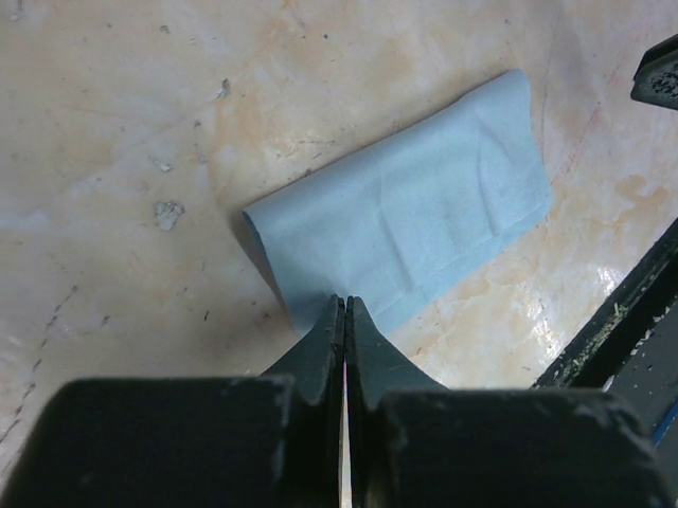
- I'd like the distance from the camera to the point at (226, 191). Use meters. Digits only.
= 0.133
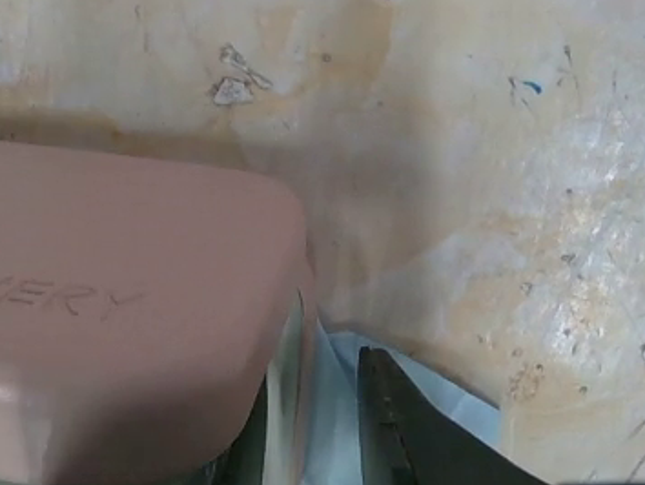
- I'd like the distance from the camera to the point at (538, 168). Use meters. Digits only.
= 0.141
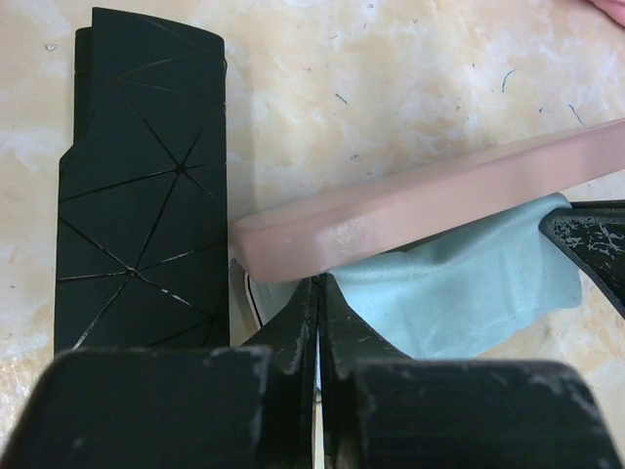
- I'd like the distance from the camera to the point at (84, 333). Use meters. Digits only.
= 0.117
